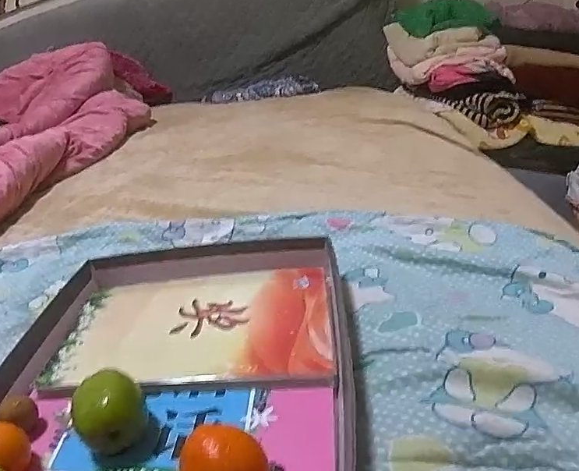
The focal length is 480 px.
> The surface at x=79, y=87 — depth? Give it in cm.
Its depth is about 150.4 cm.
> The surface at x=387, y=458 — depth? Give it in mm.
Approximately 218 mm.
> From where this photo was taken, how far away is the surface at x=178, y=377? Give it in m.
About 0.278 m from the camera.
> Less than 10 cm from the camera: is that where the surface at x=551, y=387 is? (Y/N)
N
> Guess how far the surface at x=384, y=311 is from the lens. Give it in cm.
Estimated at 34.8 cm.
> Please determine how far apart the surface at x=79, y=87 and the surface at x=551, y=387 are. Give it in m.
Best guess: 1.641 m.
